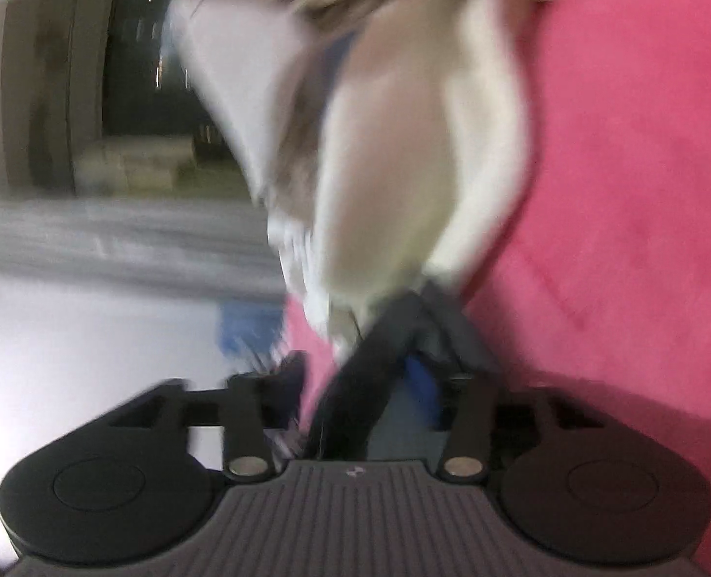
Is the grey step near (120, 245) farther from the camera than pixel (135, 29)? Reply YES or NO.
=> NO
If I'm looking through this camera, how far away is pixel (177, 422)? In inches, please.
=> Its depth is about 2.6 in.
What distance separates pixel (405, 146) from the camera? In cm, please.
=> About 17.7 cm from the camera.
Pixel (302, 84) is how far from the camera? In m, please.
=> Looks like 0.177 m.
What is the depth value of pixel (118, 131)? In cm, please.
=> Around 262.8 cm.
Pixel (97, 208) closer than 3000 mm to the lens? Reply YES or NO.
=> YES
